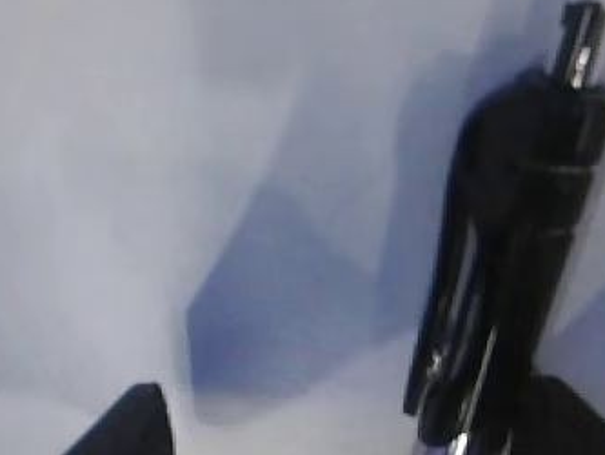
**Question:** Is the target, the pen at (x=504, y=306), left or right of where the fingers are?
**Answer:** right

